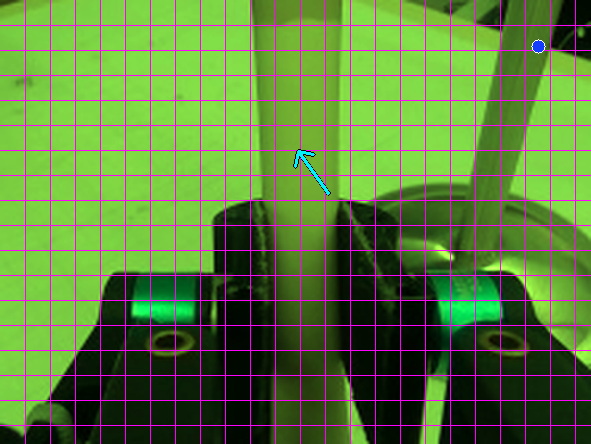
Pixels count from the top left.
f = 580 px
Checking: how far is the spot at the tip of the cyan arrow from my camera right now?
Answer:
91 mm
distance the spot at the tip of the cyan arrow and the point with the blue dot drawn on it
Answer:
176 mm
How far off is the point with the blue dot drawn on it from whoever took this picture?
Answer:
231 mm
